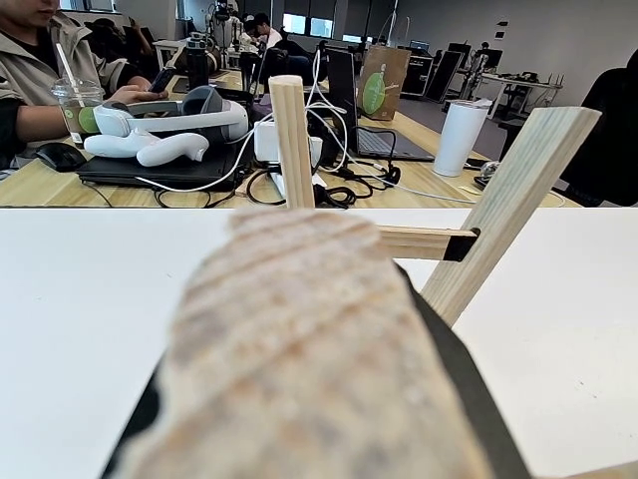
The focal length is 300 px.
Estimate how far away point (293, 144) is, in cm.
16.6
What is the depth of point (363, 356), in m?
0.077
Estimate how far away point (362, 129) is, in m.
1.027
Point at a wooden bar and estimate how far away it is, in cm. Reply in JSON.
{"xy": [552, 135], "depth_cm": 14.0}
